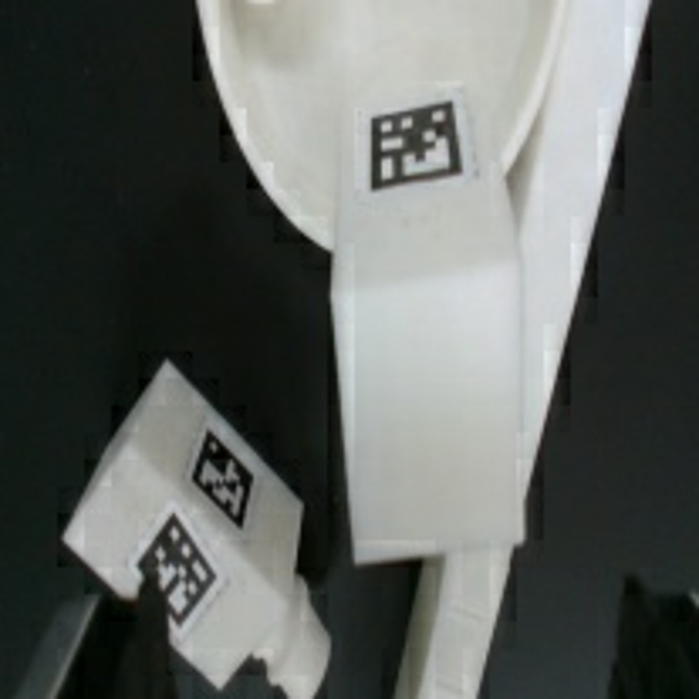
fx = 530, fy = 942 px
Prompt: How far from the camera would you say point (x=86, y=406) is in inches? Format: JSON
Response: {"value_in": 8.4}

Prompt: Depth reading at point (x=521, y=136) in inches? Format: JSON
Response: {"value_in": 5.9}

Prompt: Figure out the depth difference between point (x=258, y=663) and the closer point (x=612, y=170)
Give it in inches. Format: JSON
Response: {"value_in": 2.4}

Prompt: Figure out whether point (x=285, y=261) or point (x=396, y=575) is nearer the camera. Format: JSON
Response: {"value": "point (x=285, y=261)"}

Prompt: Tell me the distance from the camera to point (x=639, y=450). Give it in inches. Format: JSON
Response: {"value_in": 8.1}

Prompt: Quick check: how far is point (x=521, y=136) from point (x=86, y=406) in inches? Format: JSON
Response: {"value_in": 6.8}

